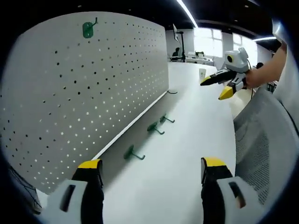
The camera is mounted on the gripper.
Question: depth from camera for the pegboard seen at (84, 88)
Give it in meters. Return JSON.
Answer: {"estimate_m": 0.171}

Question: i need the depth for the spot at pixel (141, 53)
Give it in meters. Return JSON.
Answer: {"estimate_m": 0.289}

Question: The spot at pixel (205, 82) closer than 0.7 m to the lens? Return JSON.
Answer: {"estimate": true}

